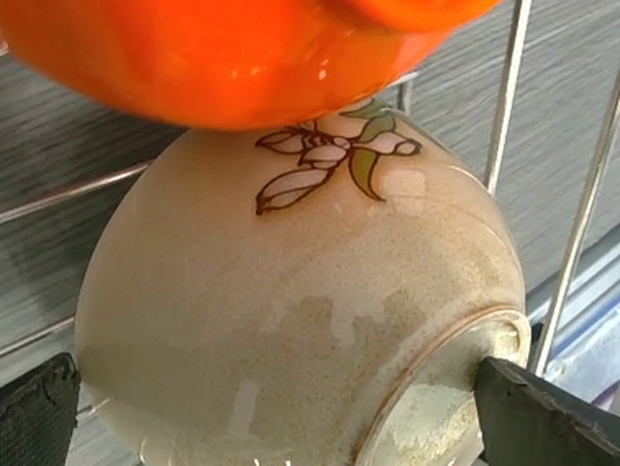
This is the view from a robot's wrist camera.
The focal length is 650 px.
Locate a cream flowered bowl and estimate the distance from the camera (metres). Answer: <263, 283>, 0.117 meters
